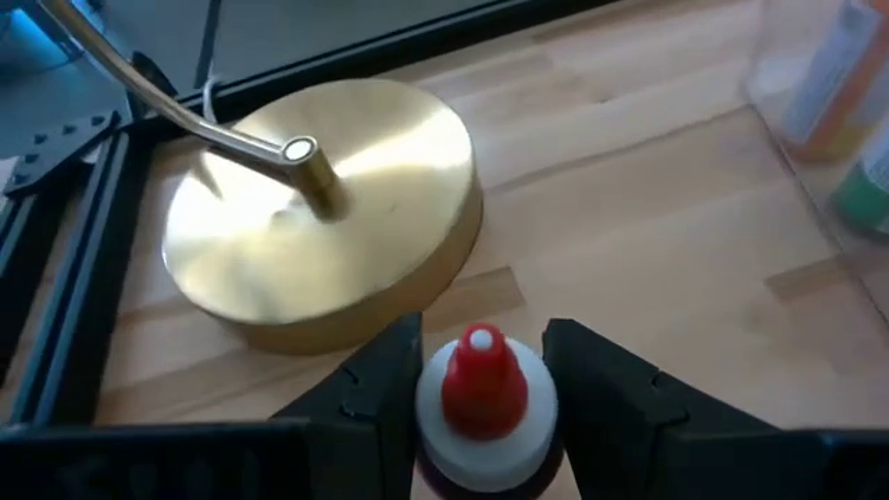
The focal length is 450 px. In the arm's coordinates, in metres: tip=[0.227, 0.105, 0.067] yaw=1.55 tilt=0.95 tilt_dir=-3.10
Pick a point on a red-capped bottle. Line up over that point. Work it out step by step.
Red-capped bottle: pixel (484, 396)
Going straight down, the gripper lands at: (494, 419)
Error right in the picture ~ -0.002 m
Error up in the picture ~ -0.023 m (measured in the arm's xy plane; from this camera angle, the point appears above the landing spot)
Picture right, in the arm's axes = (cos(yaw), sin(yaw)) = (cos(1.55), sin(1.55)) = (0.021, 1.000)
Picture up, in the arm's axes = (-sin(yaw), cos(yaw)) = (-1.000, 0.021)
Move = error right * picture right + error up * picture up = -0.002 * (0.021, 1.000) + (-0.023) * (-1.000, 0.021) = (0.023, -0.002) m
New position = tip + move = (0.227, 0.105) + (0.023, -0.002) = (0.250, 0.103) m
Distance to move = sqrt(0.023**2 + (-0.002)**2) = 0.023 m
Lined up before the move (within 0.02 m)? 0.023 >= 0.02, so no
